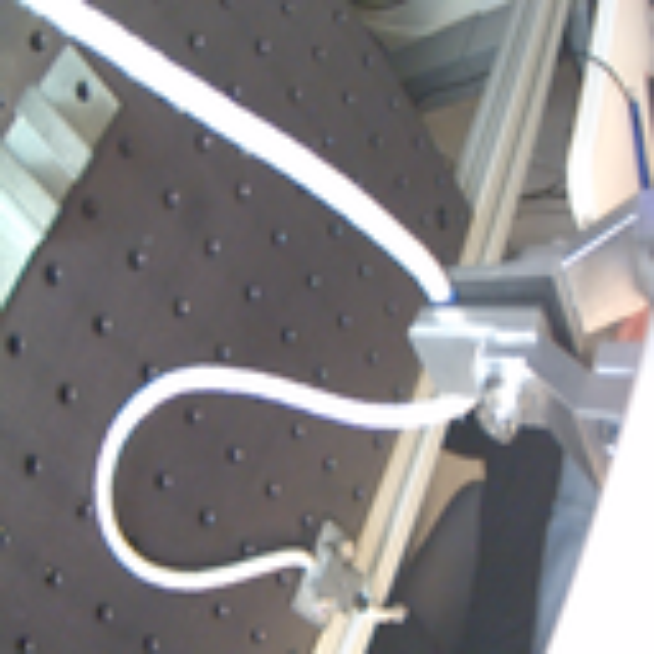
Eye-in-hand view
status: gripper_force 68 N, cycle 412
which one is more distant the aluminium rail located at x=498, y=155 or the point located at x=334, y=574 the aluminium rail
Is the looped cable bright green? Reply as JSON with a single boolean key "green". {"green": false}
How far into the scene is point x=324, y=498, counting from the camera? 267 millimetres
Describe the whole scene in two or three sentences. A dark board with a grid of holes fills most of the view, with a white cable or hose crossing the top and another white length curving in a loop below. Metal clamps or brackets sit on the right and near the bottom, and a pale metal bracket is at the left edge. A light-coloured rail runs along the board's edge, with a cluttered, blurry background beyond it.
For this image, is point x=467, y=114 less than 540 millimetres away from the camera? no
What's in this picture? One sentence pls A thick white cable or hose loops over a dark perforated board, running to metal brackets near a pale rail along the board's edge.
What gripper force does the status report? The gripper force is 68 N.
